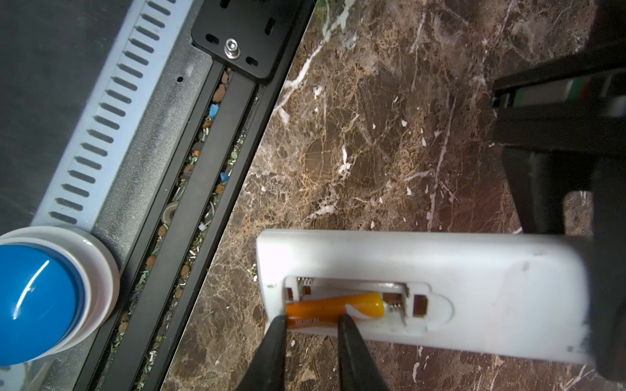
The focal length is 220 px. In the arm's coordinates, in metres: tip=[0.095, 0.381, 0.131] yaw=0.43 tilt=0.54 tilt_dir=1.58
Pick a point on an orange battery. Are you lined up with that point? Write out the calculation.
Orange battery: at (316, 312)
Where the gripper would land: (308, 327)
Gap right in the image ~ 0.004 m
Gap up in the image ~ 0.006 m
Image right, in the arm's axes = (cos(yaw), sin(yaw)) = (cos(0.43), sin(0.43)) = (0.909, 0.417)
Image up, in the arm's axes = (-sin(yaw), cos(yaw)) = (-0.417, 0.909)
Move = gap right * image right + gap up * image up = 0.004 * (0.909, 0.417) + 0.006 * (-0.417, 0.909) = (0.001, 0.007) m
New position = tip + move = (0.095, 0.381) + (0.001, 0.007) = (0.096, 0.388) m
Distance to move = sqrt(0.001**2 + 0.007**2) = 0.007 m
Lined up (within 0.02 m)? 0.007 < 0.02, so yes
